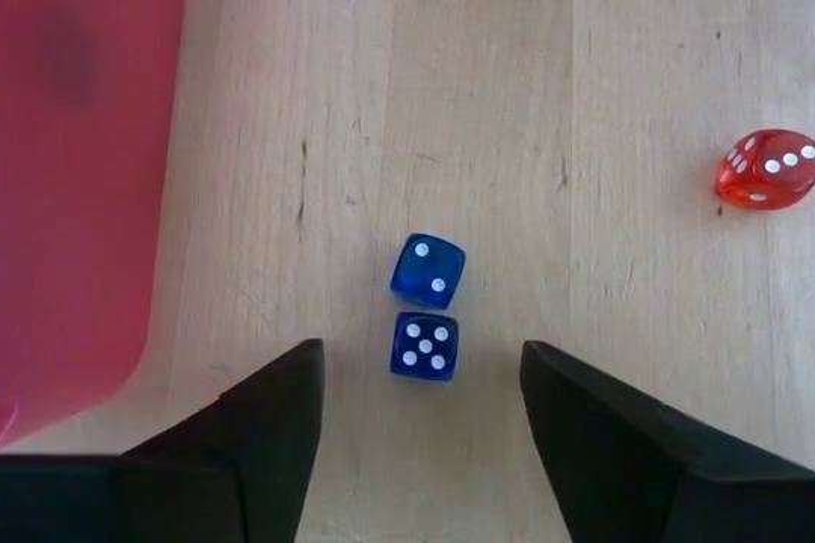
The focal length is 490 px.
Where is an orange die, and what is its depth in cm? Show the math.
Location: (770, 168)
Edges: (768, 130), (768, 208)
Span in the image = 208 − 130 = 78 px
True span ≈ 1.7 cm
Depth = focal length × true span ÷ span in the image = 490 × 1.7 ÷ 78 = 10.7 cm
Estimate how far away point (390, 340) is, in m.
0.111
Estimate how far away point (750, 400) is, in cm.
10.8
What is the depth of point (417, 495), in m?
0.106
